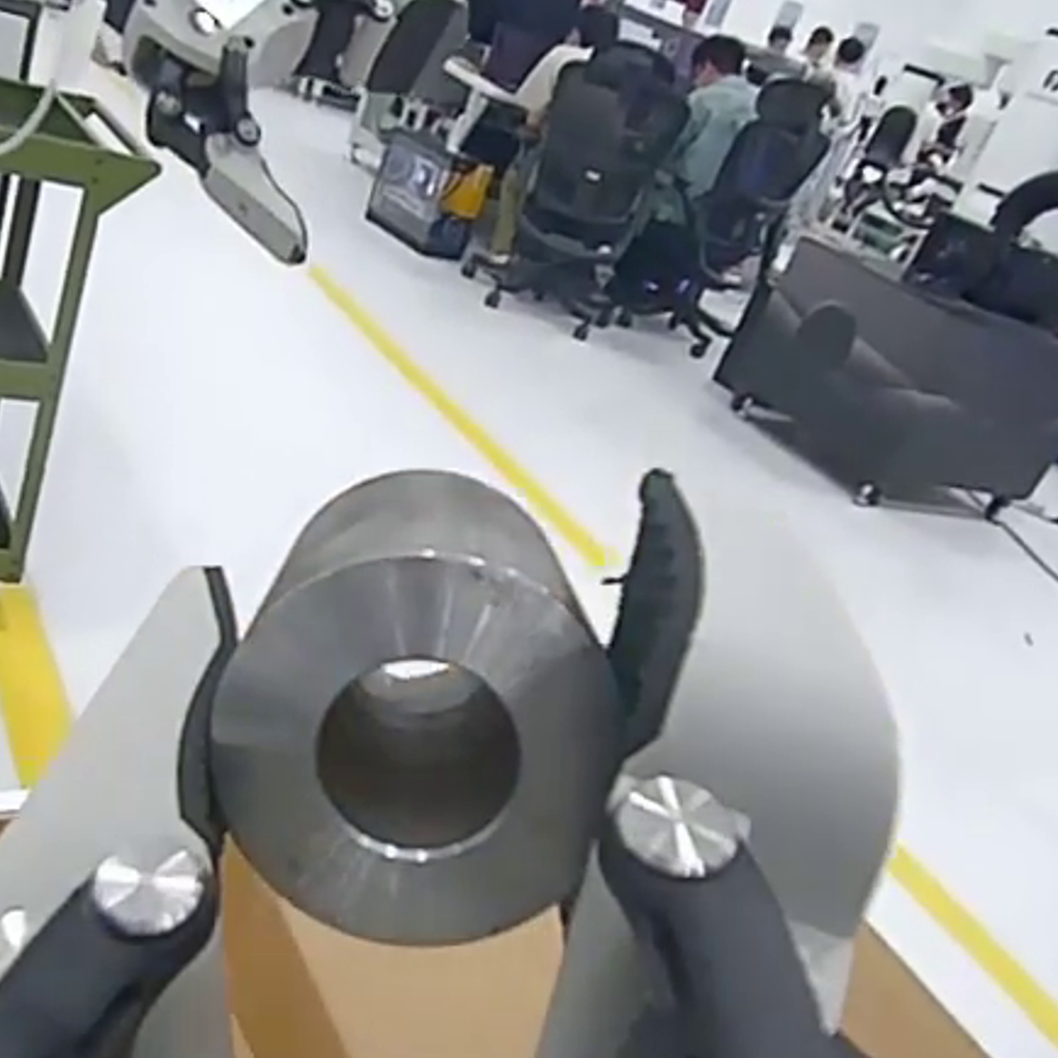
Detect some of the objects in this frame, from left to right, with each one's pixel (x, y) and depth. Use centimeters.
- black office chair: [598, 152]; 326.9 cm
- black office chair: [674, 266]; 360.1 cm

